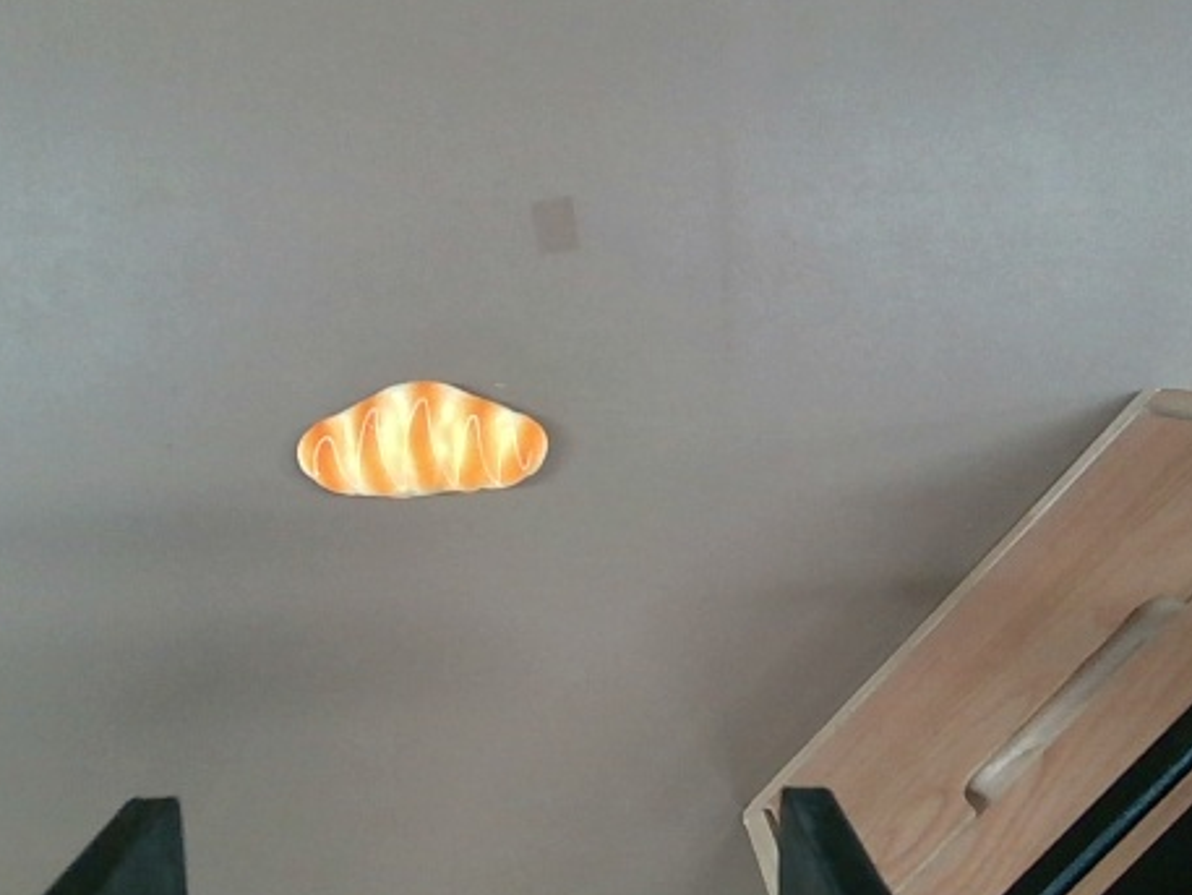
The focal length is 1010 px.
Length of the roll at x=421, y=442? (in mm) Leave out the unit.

131

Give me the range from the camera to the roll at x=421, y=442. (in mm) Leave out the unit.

528

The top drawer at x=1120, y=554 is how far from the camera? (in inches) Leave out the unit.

18.0

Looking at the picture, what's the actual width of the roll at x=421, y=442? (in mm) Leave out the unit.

59

